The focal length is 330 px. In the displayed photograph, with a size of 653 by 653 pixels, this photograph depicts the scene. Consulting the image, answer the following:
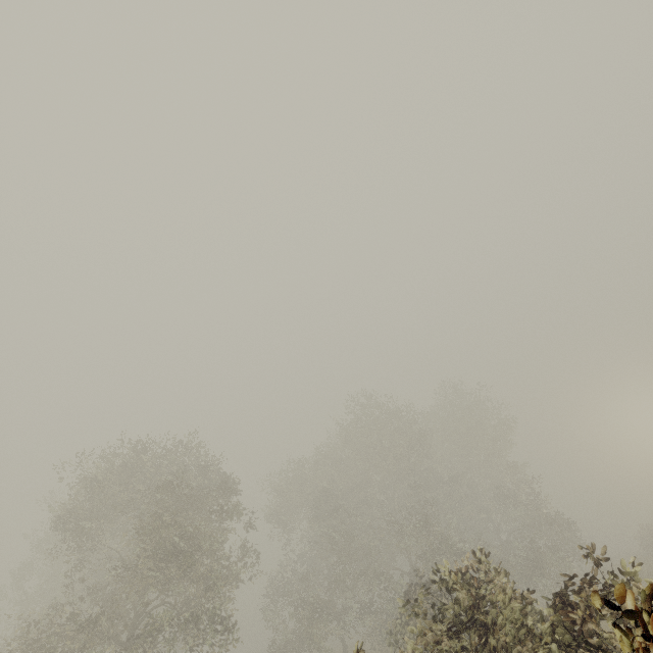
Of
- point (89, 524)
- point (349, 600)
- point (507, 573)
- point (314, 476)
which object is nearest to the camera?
point (507, 573)

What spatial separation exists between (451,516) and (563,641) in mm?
24290

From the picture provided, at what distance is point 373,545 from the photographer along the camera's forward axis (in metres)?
23.2

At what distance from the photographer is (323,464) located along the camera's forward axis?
29.3 metres

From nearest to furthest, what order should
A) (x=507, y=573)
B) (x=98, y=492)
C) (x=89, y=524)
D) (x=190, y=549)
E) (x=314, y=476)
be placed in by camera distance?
1. (x=507, y=573)
2. (x=190, y=549)
3. (x=89, y=524)
4. (x=98, y=492)
5. (x=314, y=476)

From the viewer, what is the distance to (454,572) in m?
6.63

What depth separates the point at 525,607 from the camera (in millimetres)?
5840

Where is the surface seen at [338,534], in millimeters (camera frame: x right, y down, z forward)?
(802, 14199, 22328)

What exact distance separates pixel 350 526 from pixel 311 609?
5.33 m

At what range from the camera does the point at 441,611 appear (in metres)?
6.74

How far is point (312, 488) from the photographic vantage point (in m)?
30.7

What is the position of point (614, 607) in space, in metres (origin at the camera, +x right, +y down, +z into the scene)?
(1.21, 1.18, 1.37)

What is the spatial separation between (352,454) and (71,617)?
62.1ft

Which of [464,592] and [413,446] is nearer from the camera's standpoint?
[464,592]

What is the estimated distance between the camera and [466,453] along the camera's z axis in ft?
104

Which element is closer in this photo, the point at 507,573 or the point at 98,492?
the point at 507,573

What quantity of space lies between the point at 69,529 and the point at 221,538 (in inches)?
251

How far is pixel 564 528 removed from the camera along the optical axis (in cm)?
2512

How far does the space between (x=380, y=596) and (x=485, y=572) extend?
20781mm

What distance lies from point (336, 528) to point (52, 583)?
2156cm

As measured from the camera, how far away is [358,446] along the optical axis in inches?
1113

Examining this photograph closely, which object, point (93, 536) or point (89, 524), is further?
point (93, 536)
